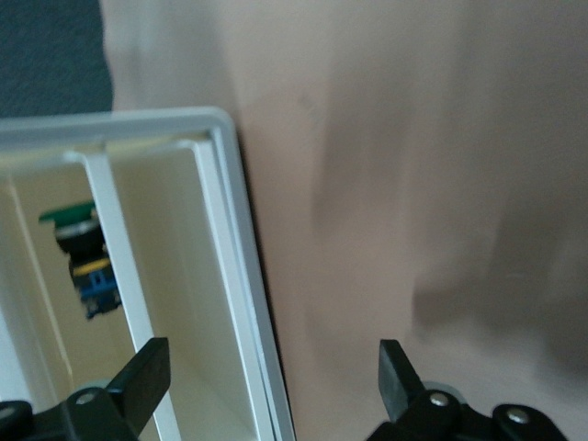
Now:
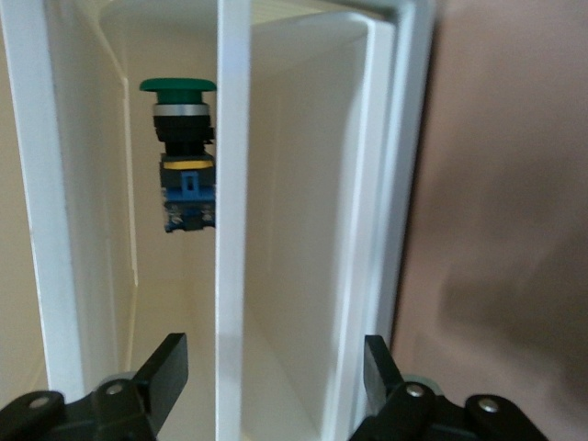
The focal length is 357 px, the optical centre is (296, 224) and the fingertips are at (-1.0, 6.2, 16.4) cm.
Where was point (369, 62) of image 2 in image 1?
[201, 170]
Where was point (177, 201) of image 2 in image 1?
[91, 294]
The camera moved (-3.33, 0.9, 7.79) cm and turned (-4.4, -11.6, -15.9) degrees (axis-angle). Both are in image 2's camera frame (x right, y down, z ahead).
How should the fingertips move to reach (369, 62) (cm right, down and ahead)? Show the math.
Match in image 1: (201, 170)
Lens distortion: small
With the camera's turn undone = (201, 170) rotated by (4.4, 11.6, 15.9) degrees = (295, 130)
Parallax in x = 295 - 369 = -74 px
Pixels from centre = 295 - 296 = -1 px
Depth = (focal length · move right - pixels from centre · move ahead) / parallax = (357 · (-3.33) - (-1) · 7.79) / (-74) = (-1188.81 - (-7.79)) / (-74) = -1181.02 / (-74) = 16.0 cm
Right of the camera = (x - centre x) · depth / focal length = (369 - 296) · 16.0 / 357 = 3.3 cm
Down from the camera = (y - centre y) · depth / focal length = (62 - 224) · 16.0 / 357 = -7.3 cm
Offset = (right, down, depth) - fingertips = (3.3, -7.3, 16.0) - (-1.0, 6.2, 16.4) = (4.3, -13.5, -0.4) cm
Between the fingers? no
